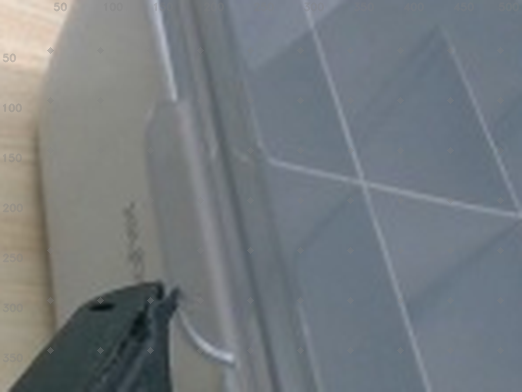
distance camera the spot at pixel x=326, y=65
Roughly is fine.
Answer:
0.21 meters.
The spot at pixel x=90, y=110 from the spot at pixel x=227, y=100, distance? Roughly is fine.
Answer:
0.07 meters.
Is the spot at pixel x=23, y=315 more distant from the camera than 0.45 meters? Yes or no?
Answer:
No.
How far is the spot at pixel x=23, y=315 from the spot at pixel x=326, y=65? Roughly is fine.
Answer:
0.10 meters.
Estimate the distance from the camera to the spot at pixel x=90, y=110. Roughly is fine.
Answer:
0.17 meters.
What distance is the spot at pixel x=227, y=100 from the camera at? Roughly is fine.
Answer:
0.11 meters.
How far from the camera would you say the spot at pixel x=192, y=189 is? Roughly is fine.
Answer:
0.10 meters.
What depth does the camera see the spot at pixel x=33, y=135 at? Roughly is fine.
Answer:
0.21 meters.
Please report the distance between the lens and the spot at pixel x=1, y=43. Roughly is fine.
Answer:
0.23 meters.
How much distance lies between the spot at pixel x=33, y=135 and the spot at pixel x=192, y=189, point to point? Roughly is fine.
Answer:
0.13 meters.
